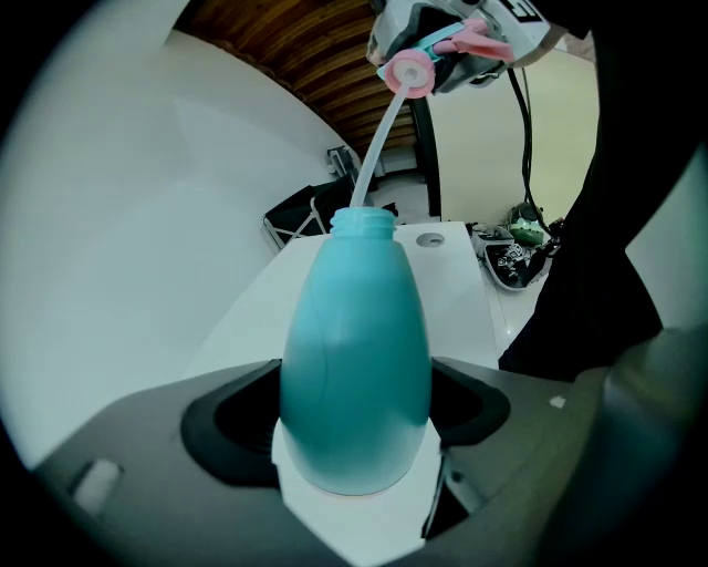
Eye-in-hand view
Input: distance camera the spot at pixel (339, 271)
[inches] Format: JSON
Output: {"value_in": 2.5}
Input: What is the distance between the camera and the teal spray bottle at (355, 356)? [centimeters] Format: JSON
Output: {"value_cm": 5.8}
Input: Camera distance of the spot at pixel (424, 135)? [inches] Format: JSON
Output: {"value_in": 48.7}
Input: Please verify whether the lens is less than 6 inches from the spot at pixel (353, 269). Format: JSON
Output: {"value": true}
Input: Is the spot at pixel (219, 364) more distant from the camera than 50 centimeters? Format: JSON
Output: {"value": false}
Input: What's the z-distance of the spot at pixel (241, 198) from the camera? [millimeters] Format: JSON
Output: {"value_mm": 1002}
